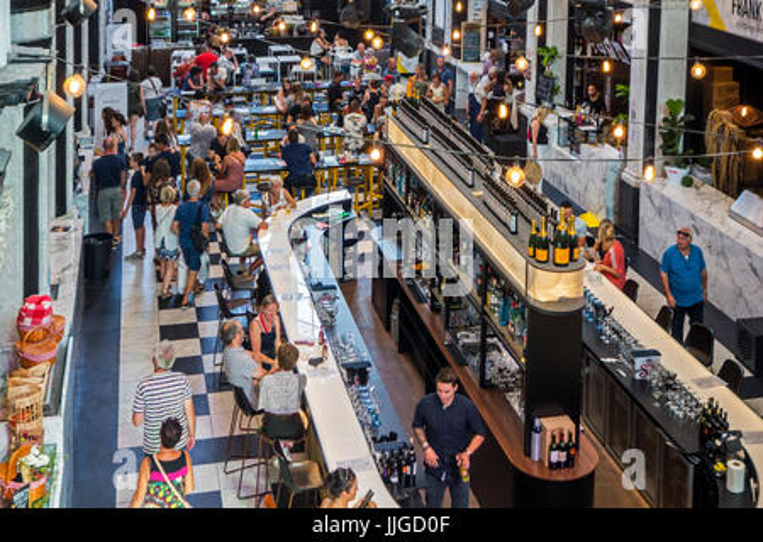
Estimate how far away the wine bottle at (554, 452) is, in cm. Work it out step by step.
Opposite edges: (554, 430), (554, 469)
Physical size ≈ 24.3 cm
Size in the image = 469 - 430 = 39 px
Focal length ≈ 1220 px
Depth = focal length * physical size / size in the image = 1220 * 24.3 / 39 = 760.2 cm
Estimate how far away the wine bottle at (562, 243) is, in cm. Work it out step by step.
Opposite edges: (561, 220), (561, 266)
Physical size ≈ 29.1 cm
Size in the image = 266 - 220 = 46 px
Depth = focal length * physical size / size in the image = 1220 * 29.1 / 46 = 771.8 cm
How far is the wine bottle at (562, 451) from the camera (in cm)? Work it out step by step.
Opposite edges: (562, 434), (561, 468)
Physical size ≈ 21.6 cm
Size in the image = sqrt((562 - 561)^2 + (468 - 434)^2) = 34 px
Depth = focal length * physical size / size in the image = 1220 * 21.6 / 34 = 775.1 cm
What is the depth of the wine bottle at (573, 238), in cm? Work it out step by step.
Opposite edges: (571, 216), (575, 260)
Physical size ≈ 28.3 cm
Size in the image = sqrt((575 - 571)^2 + (260 - 216)^2) = 44 px
Depth = focal length * physical size / size in the image = 1220 * 28.3 / 44 = 784.7 cm
